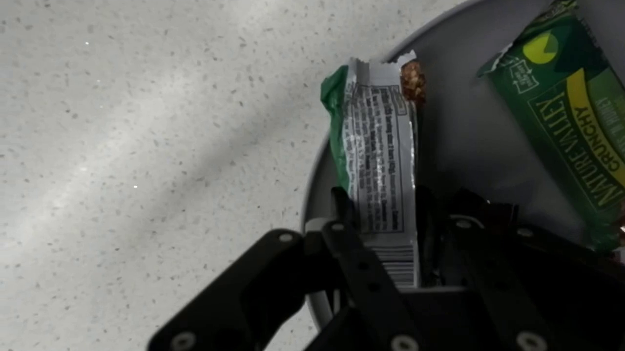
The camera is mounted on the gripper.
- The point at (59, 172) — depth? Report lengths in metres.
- 0.195 meters
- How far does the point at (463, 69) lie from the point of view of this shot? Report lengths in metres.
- 0.180 meters
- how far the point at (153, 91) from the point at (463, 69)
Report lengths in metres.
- 0.159 meters
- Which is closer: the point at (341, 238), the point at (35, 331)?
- The point at (341, 238)
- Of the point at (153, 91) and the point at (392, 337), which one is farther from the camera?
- The point at (153, 91)
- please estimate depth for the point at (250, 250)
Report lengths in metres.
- 0.115 meters
